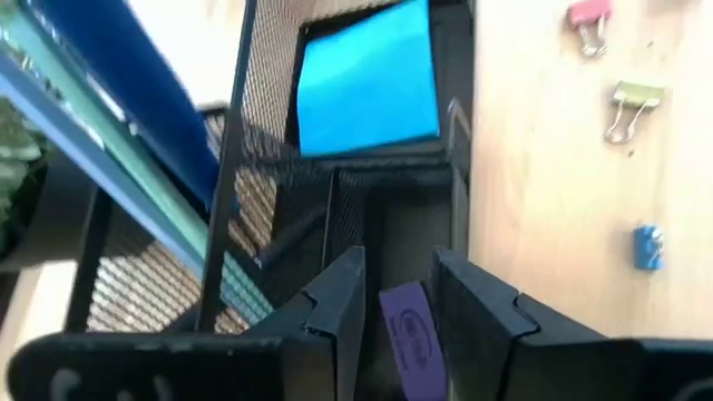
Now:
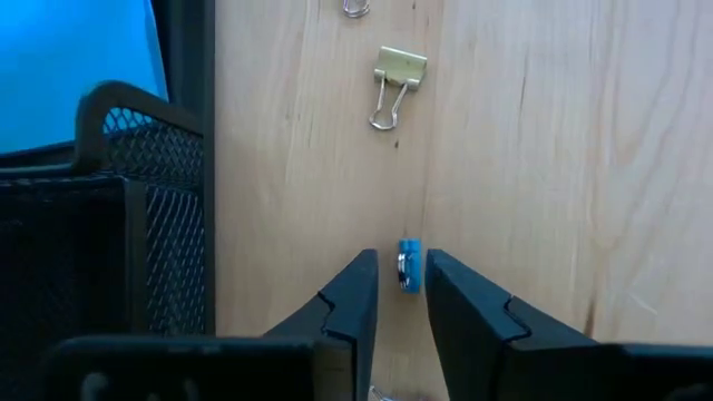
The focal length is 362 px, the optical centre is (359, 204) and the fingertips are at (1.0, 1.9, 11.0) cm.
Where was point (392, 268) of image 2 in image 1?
[628, 250]
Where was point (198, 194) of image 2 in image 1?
[464, 185]
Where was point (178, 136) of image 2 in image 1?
[460, 141]
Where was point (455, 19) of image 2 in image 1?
[693, 54]
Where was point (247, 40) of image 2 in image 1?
[499, 76]
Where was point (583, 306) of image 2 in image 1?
out of view
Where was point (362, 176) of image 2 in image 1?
[598, 178]
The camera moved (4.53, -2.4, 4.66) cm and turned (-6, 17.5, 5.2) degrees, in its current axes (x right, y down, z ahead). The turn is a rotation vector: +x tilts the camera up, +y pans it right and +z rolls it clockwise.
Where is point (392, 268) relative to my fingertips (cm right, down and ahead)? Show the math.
Same point in image 1: (628, 250)
Lens distortion: small
Without the rotation = (628, 250) rotated by (6, -17.5, -5.2) degrees = (485, 191)
Shift in x = 485 - 392 = 93 px
Pixels from centre = 485 - 359 = 126 px
Depth = (focal length * move right - pixels from centre * move ahead) / shift = (362 * 4.53 - 126 * 4.66) / 93 = (1639.86 - 587.16) / 93 = 1052.7 / 93 = 11.3 cm
Right of the camera = (x - centre x) * depth / focal length = (392 - 359) * 11.3 / 362 = 1.0 cm
Down from the camera = (y - centre y) * depth / focal length = (268 - 204) * 11.3 / 362 = 2.0 cm
From the fingertips = (right, down, depth) - fingertips = (1.0, 2.0, 11.3) - (1.0, 1.9, 11.0) = (0.0, 0.1, 0.3) cm
Is that point where the fingertips would close? yes
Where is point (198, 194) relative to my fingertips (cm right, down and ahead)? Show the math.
Same point in image 1: (464, 185)
Lens distortion: small
Without the rotation = (464, 185) rotated by (6, -17.5, -5.2) degrees = (347, 144)
Shift in x = 347 - 198 = 149 px
Pixels from centre = 347 - 359 = -12 px
Depth = (focal length * move right - pixels from centre * move ahead) / shift = (362 * 4.53 - (-12) * 4.66) / 149 = (1639.86 - (-55.92)) / 149 = 1695.78 / 149 = 11.4 cm
Right of the camera = (x - centre x) * depth / focal length = (198 - 359) * 11.4 / 362 = -5.1 cm
Down from the camera = (y - centre y) * depth / focal length = (194 - 204) * 11.4 / 362 = -0.3 cm
From the fingertips = (right, down, depth) - fingertips = (-5.1, -0.3, 11.4) - (1.0, 1.9, 11.0) = (-6.1, -2.2, 0.4) cm
Is that point where the fingertips would close? no
